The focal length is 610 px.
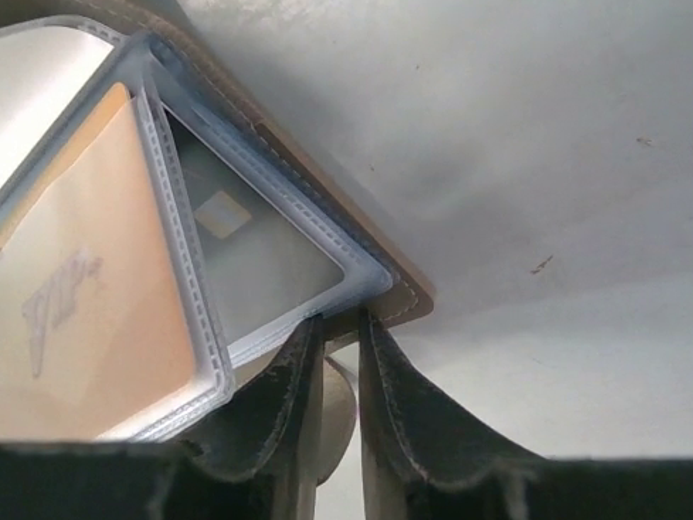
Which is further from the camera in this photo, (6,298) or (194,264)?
(6,298)

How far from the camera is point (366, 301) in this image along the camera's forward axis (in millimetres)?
143

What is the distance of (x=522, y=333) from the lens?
0.472 ft

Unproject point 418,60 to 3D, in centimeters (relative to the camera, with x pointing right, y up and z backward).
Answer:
(1.2, 3.4, -10.3)

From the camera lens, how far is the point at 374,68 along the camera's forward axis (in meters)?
0.106

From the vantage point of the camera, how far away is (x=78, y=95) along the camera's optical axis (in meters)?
0.111

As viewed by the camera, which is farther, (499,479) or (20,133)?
(20,133)

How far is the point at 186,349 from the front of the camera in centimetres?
9.4

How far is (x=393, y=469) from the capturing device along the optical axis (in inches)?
2.59

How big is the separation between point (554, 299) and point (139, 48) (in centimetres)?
9.8

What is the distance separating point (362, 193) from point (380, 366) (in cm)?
3.8

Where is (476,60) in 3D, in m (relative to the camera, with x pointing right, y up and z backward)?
(0.022, 0.033, -0.101)

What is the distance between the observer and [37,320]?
4.76 inches

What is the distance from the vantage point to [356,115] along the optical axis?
0.113 metres

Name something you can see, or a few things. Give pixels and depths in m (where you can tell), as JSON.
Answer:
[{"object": "pale chip card", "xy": [257, 250], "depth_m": 0.129}, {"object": "clear sleeve", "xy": [364, 284]}, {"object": "orange card", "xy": [87, 299], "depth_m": 0.110}]

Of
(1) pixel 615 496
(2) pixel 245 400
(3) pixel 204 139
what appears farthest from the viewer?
(3) pixel 204 139

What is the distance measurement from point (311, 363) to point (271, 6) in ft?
0.206

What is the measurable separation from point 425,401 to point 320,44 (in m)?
0.062
